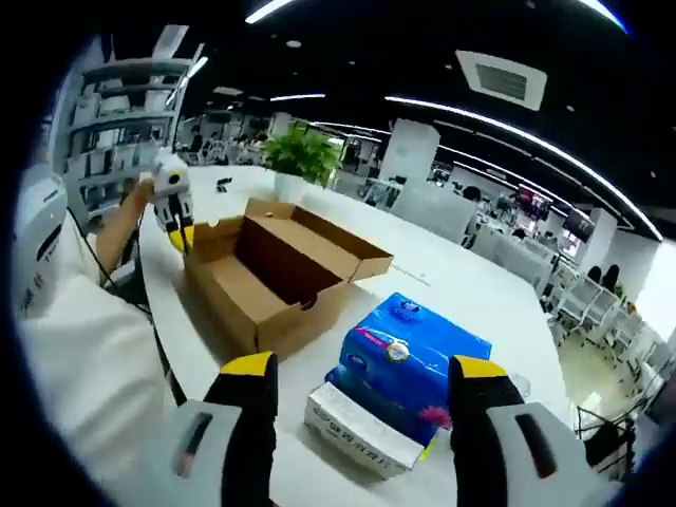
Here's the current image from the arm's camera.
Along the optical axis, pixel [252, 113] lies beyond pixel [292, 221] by 397.8 centimetres.
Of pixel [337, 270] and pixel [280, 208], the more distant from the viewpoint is pixel [280, 208].
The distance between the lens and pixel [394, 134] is 503.8 centimetres.
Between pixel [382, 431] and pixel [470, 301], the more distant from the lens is pixel [470, 301].
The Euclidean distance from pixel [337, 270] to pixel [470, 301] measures 42.1 centimetres.
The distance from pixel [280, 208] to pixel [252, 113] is 601.3 centimetres.
